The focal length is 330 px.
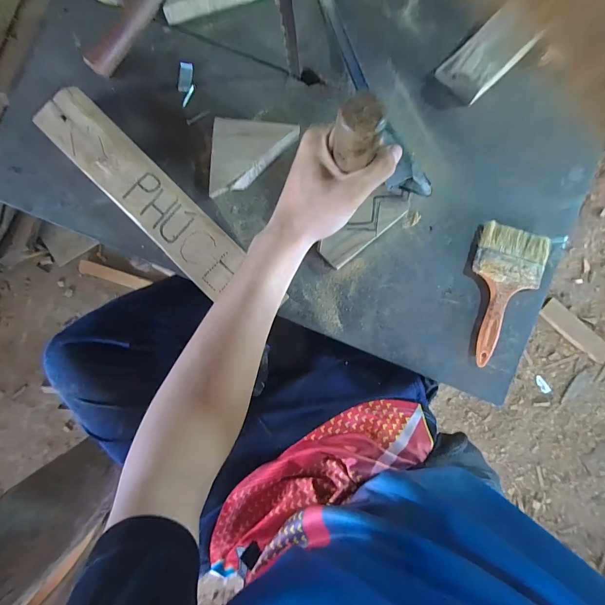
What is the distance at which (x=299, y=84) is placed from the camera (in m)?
0.467

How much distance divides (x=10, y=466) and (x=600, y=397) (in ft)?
7.105

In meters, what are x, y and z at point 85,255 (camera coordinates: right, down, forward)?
(-0.782, -0.168, 1.193)

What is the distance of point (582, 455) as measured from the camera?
3.980ft

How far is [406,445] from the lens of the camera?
16.66 inches

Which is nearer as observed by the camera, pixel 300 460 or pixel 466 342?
pixel 300 460

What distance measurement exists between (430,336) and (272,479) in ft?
0.922

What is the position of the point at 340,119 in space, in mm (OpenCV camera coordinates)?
(25, -121, 219)

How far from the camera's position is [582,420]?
1223 millimetres

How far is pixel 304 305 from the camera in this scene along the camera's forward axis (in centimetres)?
45.7

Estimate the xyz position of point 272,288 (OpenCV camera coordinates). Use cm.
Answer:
(-2.7, -1.3, 29.7)

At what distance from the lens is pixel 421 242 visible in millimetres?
458

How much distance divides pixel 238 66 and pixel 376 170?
34.7 centimetres

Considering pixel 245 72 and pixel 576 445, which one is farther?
pixel 576 445

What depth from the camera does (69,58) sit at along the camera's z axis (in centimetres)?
45.5

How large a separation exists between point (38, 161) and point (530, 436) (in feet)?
5.142

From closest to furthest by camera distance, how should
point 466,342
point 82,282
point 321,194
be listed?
point 321,194 < point 466,342 < point 82,282

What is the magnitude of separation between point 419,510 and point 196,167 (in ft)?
1.577

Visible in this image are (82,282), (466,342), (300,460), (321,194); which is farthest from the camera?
(82,282)

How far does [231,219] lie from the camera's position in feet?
1.503

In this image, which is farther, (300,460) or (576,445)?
(576,445)

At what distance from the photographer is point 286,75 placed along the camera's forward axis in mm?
465

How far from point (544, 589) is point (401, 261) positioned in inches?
13.56
